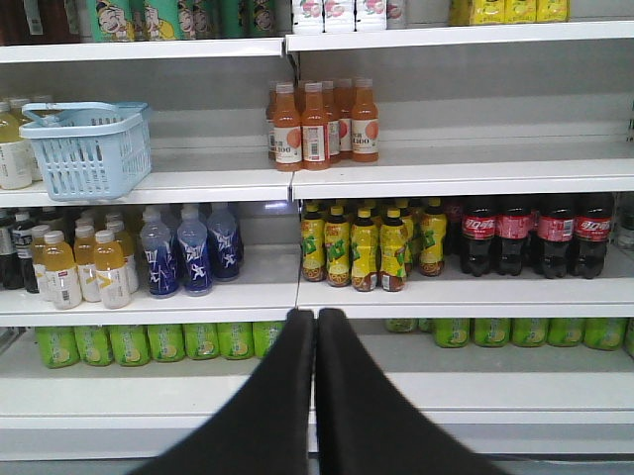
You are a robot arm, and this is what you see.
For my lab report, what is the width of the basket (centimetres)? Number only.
24.8
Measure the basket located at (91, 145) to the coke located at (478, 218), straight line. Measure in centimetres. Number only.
87.7
